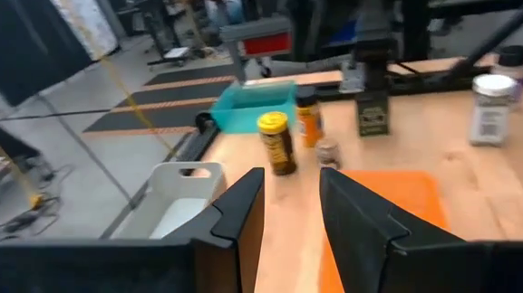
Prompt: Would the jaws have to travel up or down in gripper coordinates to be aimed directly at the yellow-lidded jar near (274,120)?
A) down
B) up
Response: A)

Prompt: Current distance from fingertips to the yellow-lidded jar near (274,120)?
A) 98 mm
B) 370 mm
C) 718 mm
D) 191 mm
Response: B)

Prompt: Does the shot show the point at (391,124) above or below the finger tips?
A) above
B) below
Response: A)

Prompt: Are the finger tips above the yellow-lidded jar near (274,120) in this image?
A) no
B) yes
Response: A)

